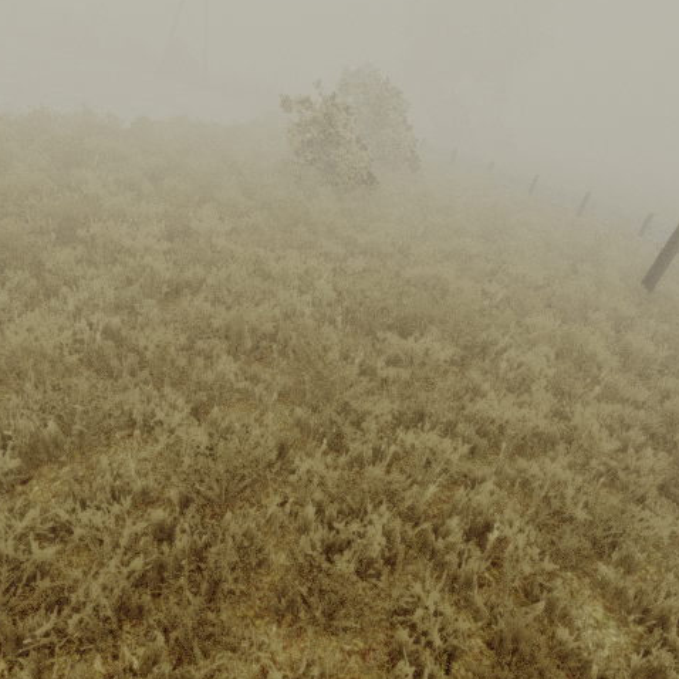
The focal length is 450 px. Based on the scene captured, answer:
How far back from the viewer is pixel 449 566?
3.25m

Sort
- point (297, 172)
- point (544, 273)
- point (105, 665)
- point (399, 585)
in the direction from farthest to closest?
point (297, 172) > point (544, 273) > point (399, 585) > point (105, 665)

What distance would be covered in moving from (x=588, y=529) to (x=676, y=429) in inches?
98.6

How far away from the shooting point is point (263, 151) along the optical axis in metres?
15.4

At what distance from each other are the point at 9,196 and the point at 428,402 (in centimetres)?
715

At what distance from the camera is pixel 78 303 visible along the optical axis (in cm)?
492

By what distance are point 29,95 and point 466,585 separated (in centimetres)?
2286

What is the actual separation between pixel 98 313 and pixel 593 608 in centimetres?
510

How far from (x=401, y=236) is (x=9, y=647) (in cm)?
893

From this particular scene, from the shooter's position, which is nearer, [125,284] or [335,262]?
[125,284]

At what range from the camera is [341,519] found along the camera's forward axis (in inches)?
140

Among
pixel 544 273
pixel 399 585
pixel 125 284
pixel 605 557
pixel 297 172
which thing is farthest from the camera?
pixel 297 172

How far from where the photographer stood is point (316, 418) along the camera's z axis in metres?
4.27

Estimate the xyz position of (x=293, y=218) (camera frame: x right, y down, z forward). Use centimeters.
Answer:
(-87, -230, 846)

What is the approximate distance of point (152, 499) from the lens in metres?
3.46

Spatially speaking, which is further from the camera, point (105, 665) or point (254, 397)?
point (254, 397)

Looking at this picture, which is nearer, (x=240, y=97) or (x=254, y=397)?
(x=254, y=397)

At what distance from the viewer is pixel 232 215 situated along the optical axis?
362 inches

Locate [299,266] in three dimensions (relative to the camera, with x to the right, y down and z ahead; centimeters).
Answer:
(-59, -109, 663)

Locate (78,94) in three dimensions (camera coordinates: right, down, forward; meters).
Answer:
(-12.24, -11.55, 21.06)

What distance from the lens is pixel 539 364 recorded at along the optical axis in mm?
5453
